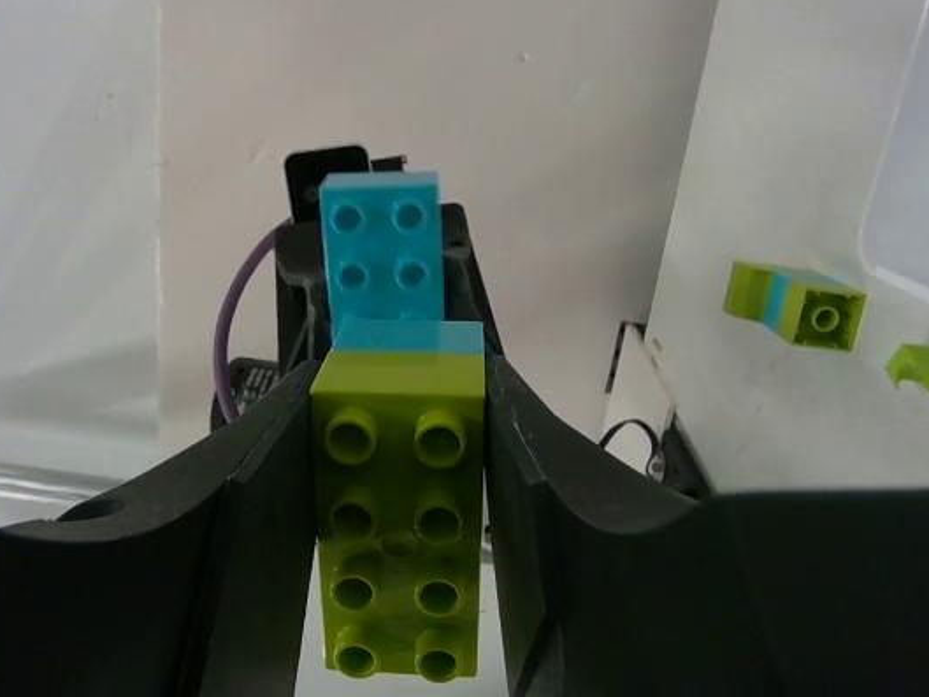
Would the lime green lego at (924, 364) survive a crop that discards the right half of the image?
no

If this image were projected onto a see-through screen, is the lime green brick at (748, 288) on the right or left for viewers on the projector's side?
right

After an up-down flip of the picture, where would the lime green lego at (924, 364) sit relative to the lime green brick at (748, 288): left or right?
right

